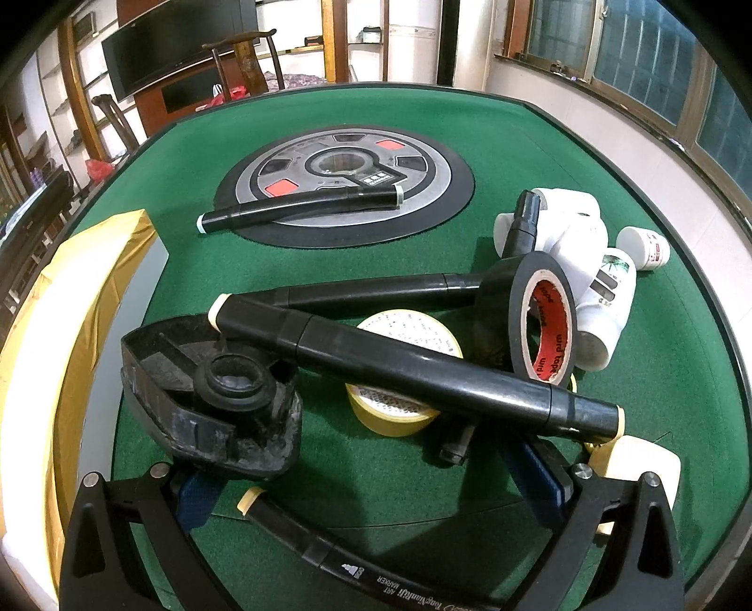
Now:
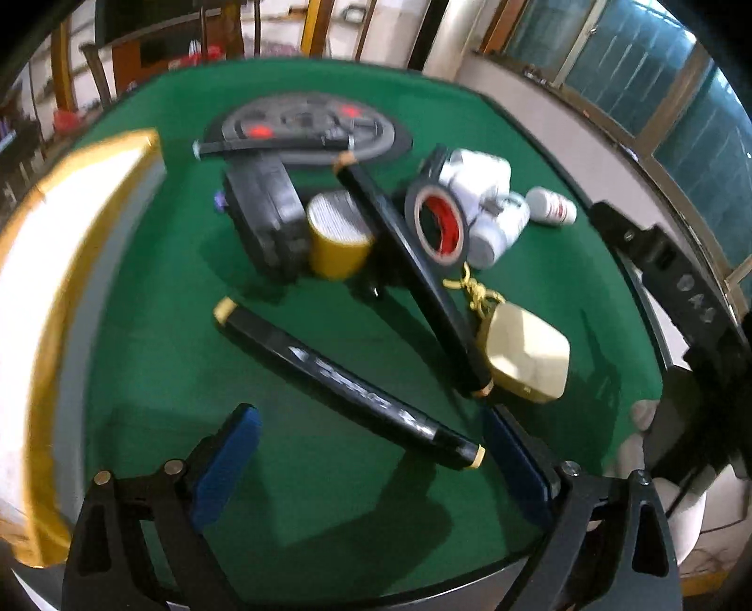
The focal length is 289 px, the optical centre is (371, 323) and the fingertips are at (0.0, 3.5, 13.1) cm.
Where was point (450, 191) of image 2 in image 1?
[560, 272]
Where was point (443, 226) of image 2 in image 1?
[543, 316]
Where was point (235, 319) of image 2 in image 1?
[257, 516]
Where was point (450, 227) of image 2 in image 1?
[555, 321]
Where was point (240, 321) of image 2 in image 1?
[267, 521]
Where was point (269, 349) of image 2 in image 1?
[310, 561]
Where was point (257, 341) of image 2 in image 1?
[293, 549]
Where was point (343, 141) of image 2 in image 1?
[387, 187]
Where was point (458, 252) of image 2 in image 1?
[566, 363]
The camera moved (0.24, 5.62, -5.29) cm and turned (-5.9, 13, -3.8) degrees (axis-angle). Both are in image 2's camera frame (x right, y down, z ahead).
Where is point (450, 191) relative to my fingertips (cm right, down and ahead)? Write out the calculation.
In image 1: (560, 272)
Lens distortion: too large to triangulate
Depth ≈ 16.3 cm
Right of the camera ≈ 5.0 cm
Down from the camera ≈ -8.3 cm
Offset = (right, down, depth) − fingertips = (5.0, -8.3, 16.3) − (0.0, 3.5, 13.1) = (5.0, -11.8, 3.2) cm
Between the fingers? no
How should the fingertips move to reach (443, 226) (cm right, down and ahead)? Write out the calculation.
In image 1: (543, 316)
Lens distortion: too large to triangulate
Depth ≈ 17.1 cm
Right of the camera ≈ 4.6 cm
Down from the camera ≈ -6.2 cm
Offset = (right, down, depth) − fingertips = (4.6, -6.2, 17.1) − (0.0, 3.5, 13.1) = (4.6, -9.7, 4.0) cm
Between the fingers? no
